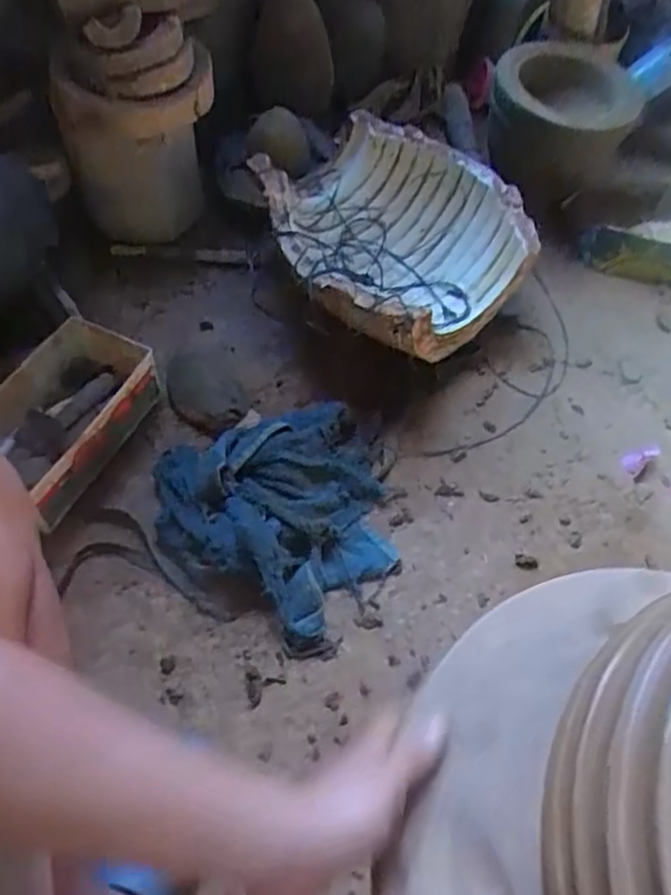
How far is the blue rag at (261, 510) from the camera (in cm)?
79.9
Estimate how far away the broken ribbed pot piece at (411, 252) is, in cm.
96.4
